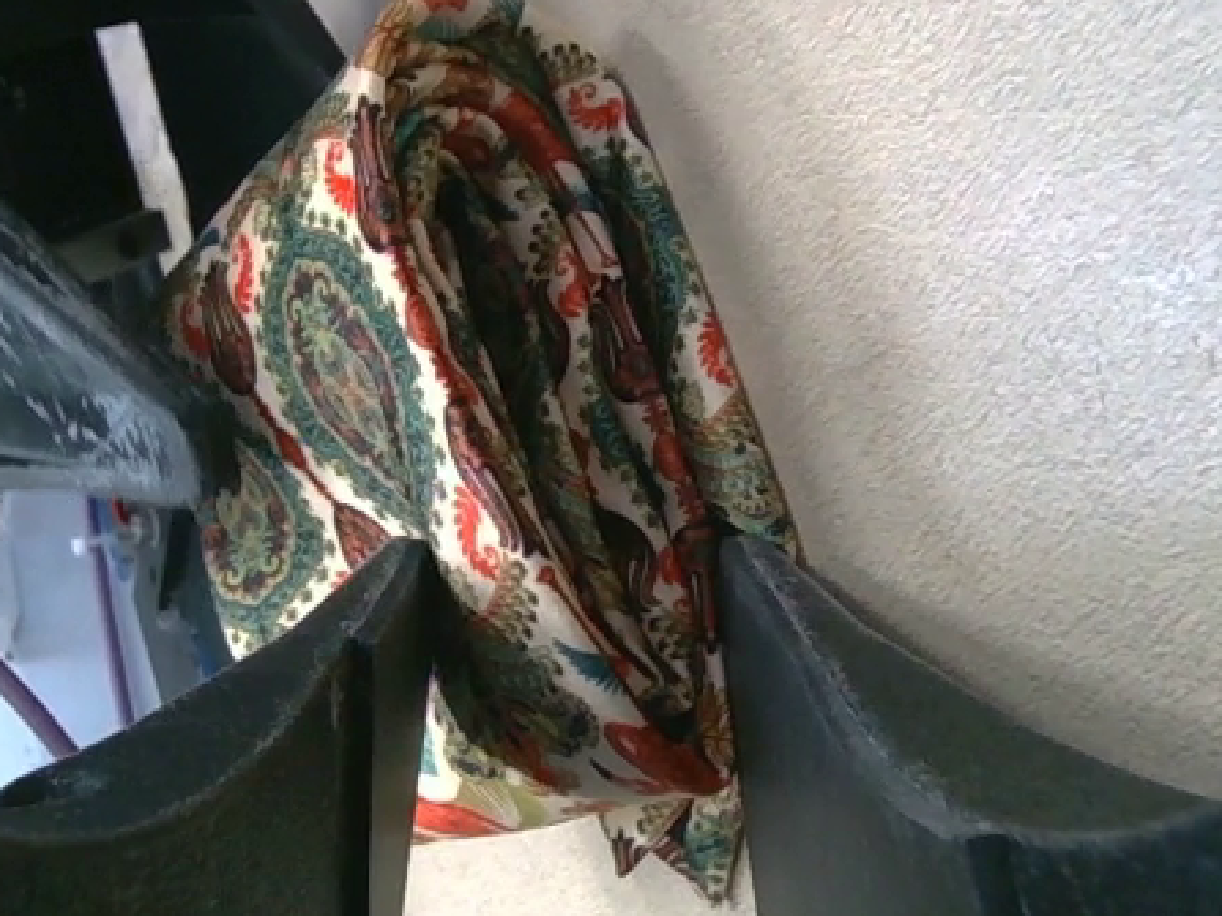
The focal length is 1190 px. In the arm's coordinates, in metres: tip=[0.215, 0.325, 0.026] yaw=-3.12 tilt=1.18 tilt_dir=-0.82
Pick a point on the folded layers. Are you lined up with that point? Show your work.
Folded layers: pixel (507, 447)
Going straight down, the gripper lands at: (714, 536)
Gap right in the picture ≈ 0.009 m (as if seen from straight overhead; perspective puts the point's pixel left of the landing spot)
Gap up in the picture ≈ 0.016 m
Picture right, in the arm's axes = (cos(yaw), sin(yaw)) = (cos(-3.12), sin(-3.12)) = (-1.000, -0.022)
Picture up, in the arm's axes = (-sin(yaw), cos(yaw)) = (0.022, -1.000)
Move = gap right × picture right + gap up × picture up = 0.009 × (-1.000, -0.022) + 0.016 × (0.022, -1.000) = (-0.009, -0.016) m
Goal = tip + move = (0.215, 0.325) + (-0.009, -0.016) = (0.206, 0.309) m
Length of the move = √((-0.009)² + (-0.016)²) = 0.018 m
Lined up (within 0.02 m)? 0.018 < 0.02, so yes
